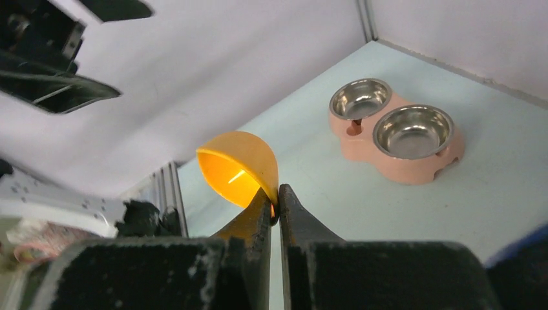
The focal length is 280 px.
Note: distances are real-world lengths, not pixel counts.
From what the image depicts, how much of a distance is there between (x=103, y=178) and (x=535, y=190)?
98.0 cm

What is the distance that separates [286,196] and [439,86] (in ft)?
2.051

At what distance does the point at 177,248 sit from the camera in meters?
0.034

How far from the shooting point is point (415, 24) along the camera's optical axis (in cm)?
66.9

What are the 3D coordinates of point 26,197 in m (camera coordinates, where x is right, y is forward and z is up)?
(-0.414, 0.455, -0.070)

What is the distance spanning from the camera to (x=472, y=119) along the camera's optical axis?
0.520 metres

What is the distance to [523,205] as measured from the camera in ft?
1.298

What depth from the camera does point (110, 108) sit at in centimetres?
71.1

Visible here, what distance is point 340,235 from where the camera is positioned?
0.486 metres

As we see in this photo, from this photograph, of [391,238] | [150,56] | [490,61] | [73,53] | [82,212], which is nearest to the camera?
[73,53]

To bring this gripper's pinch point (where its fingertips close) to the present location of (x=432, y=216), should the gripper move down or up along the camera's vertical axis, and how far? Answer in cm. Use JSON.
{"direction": "down", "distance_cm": 7.9}

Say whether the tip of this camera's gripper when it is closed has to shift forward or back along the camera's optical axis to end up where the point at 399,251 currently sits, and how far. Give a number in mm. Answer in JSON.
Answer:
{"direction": "back", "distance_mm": 116}

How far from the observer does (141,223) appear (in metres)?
0.537

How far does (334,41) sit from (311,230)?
854mm

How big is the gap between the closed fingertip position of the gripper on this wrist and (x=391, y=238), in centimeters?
36.9

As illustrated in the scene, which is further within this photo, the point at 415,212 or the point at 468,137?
the point at 468,137

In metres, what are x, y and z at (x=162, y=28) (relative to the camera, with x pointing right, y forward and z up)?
(-0.269, 0.652, 0.301)

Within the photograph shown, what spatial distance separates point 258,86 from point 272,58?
3.53 inches

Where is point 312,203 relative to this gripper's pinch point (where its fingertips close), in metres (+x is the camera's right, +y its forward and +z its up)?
(0.072, 0.405, -0.077)

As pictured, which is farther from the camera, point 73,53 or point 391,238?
point 391,238

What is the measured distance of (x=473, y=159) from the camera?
1.543ft

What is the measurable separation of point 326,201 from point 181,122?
49.2cm

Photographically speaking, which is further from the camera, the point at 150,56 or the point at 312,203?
the point at 150,56

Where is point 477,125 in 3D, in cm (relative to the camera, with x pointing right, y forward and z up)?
(37.1, 50.8, 5.5)

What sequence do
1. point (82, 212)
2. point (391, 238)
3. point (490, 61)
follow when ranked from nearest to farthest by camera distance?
point (391, 238) → point (82, 212) → point (490, 61)

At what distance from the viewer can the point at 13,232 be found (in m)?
0.730

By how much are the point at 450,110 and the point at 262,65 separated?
0.488 meters
